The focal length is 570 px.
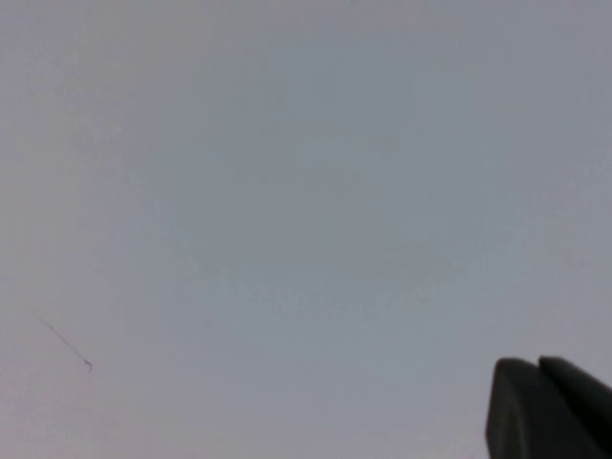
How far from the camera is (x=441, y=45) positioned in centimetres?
37.1

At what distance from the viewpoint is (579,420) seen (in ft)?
0.296

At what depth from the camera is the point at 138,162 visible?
1.323 feet

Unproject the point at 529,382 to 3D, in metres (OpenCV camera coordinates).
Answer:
(0.040, 0.025, 0.100)

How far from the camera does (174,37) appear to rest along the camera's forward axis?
1.252 feet

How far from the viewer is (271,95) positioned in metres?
0.385

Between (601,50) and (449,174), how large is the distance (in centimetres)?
11.8

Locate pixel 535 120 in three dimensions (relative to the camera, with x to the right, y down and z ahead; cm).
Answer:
(15.4, -7.5, 37.5)

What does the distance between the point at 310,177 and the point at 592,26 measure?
0.654ft

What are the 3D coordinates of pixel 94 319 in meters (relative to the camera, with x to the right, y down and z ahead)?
(-0.151, 0.063, 0.431)

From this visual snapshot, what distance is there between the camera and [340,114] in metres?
0.384

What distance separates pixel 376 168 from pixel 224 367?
18.4cm

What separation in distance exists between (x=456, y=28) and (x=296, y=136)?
0.122 meters

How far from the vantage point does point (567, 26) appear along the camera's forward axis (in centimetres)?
36.1

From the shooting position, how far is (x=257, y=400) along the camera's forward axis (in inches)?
16.90

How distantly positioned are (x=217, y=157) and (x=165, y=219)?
0.059m

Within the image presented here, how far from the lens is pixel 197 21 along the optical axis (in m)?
0.378

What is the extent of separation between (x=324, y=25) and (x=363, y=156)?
0.088 meters
